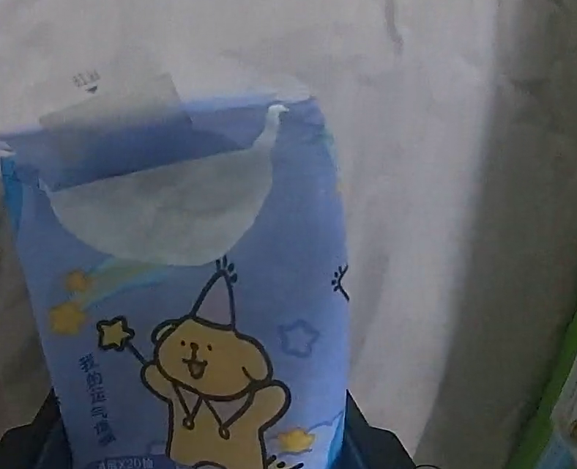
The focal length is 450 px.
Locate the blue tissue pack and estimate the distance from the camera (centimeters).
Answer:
(194, 315), 8.1 centimeters

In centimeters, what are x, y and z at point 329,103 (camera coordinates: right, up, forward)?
(1.2, 3.6, 12.2)

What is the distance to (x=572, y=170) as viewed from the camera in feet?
0.448

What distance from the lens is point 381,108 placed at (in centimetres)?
12.4

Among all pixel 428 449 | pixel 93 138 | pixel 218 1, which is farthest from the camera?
pixel 428 449

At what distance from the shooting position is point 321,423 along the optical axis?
86 mm

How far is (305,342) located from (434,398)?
0.077 meters

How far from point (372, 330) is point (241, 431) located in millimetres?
58

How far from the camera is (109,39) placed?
0.112 m

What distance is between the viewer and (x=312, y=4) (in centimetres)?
11.9

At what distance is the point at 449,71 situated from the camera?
126 millimetres

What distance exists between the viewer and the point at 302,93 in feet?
0.393

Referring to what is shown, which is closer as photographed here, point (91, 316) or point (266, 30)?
point (91, 316)

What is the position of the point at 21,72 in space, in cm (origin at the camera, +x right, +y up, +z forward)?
(-7.6, 5.0, 11.0)

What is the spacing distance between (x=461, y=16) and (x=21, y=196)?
134 millimetres

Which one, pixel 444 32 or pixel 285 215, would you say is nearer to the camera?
pixel 285 215

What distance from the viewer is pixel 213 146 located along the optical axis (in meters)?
0.078

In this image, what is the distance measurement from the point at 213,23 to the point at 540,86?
0.109 m
